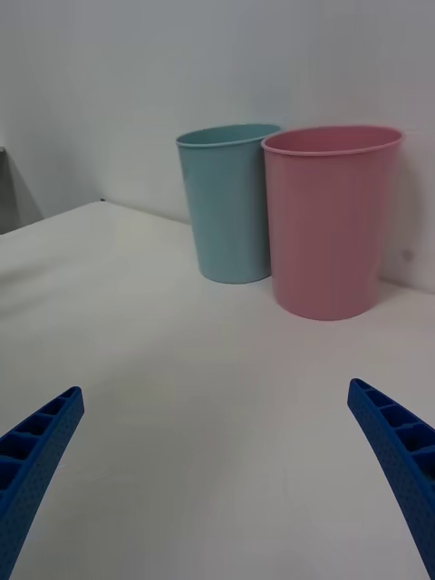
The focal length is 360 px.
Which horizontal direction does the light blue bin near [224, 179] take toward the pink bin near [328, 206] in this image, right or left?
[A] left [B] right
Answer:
[B] right
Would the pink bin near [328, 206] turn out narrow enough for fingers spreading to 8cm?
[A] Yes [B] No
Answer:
[B] No
